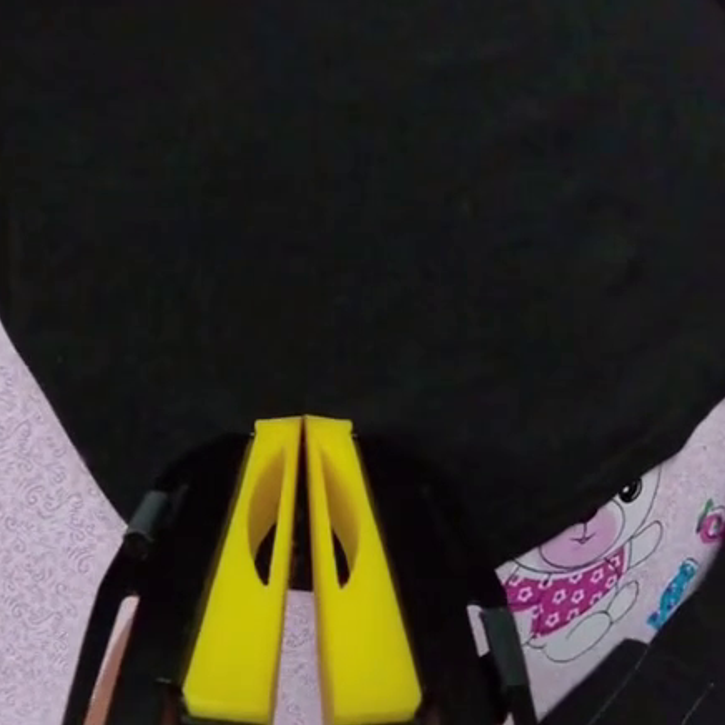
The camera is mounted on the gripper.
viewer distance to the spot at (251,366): 7 inches
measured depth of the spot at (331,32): 7 inches
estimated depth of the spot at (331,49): 7 inches
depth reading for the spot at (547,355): 7 inches
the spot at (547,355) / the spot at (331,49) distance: 6 inches
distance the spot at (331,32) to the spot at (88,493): 8 inches
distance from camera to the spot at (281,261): 7 inches
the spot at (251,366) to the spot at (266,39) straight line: 5 inches
